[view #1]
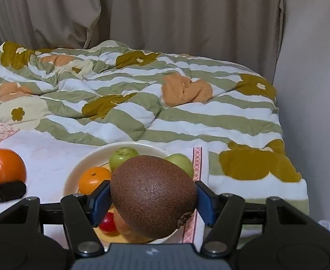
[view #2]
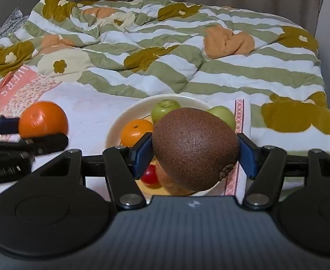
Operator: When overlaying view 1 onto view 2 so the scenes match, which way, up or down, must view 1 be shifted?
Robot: Up.
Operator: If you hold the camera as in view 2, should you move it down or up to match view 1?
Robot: Up.
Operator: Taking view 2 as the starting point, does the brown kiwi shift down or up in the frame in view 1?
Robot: Down.
